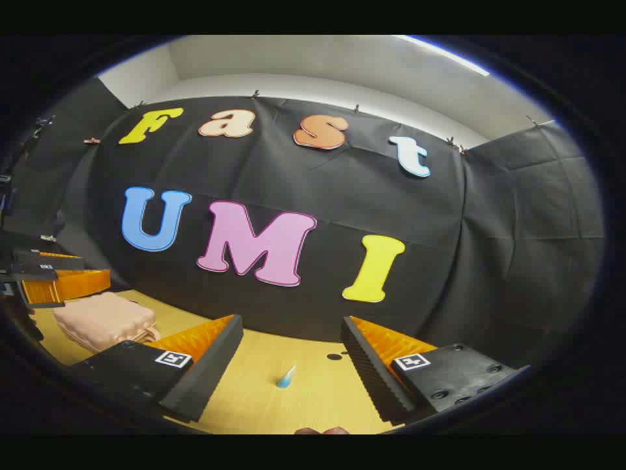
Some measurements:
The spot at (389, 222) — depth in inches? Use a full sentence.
The depth at the spot at (389, 222) is 26.1 in.
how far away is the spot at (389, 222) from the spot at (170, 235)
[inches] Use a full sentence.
The vector from the spot at (170, 235) to the spot at (389, 222) has a length of 32.3 in.
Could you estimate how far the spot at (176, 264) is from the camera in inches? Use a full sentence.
Looking through the camera, the spot at (176, 264) is about 24.1 in away.
